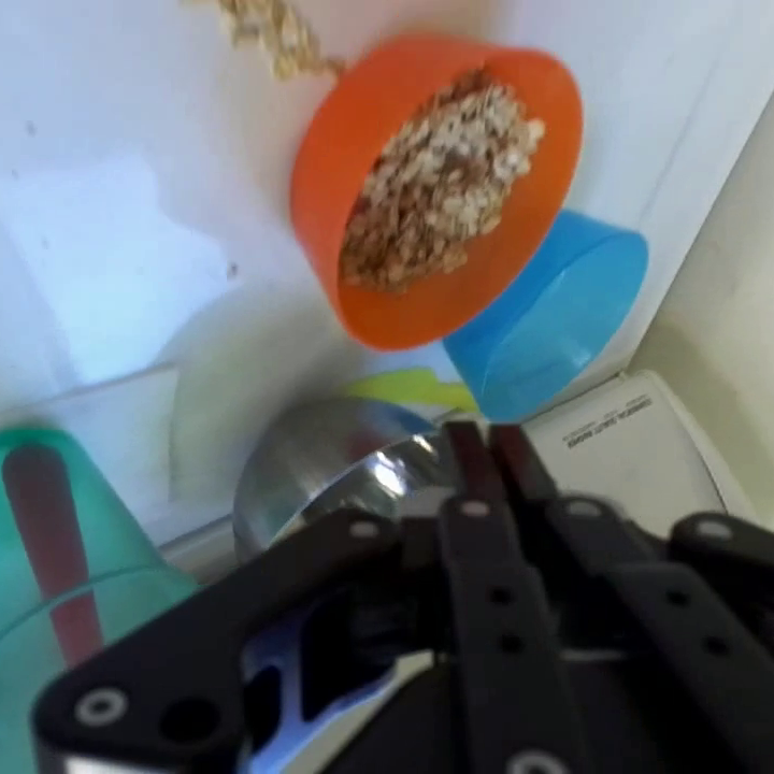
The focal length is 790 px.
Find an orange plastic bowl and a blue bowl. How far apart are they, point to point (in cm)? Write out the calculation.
Orange plastic bowl: pixel (413, 66), depth: about 26.3 cm
Blue bowl: pixel (509, 331), depth: about 37.0 cm
Difference in the image plane: about 9.8 cm
Depth difference = 37.0 - 26.3 = 10.7 cm
Distance = sqrt(difference in the image plane^2 + depth difference^2) = sqrt(9.8^2 + 10.7^2) = 14.5 cm
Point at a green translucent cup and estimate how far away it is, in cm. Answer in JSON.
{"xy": [51, 573], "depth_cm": 24.6}
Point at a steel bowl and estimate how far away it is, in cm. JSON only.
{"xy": [346, 453], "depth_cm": 34.3}
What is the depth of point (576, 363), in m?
0.452
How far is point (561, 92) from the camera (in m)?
0.279
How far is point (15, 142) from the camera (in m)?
0.222
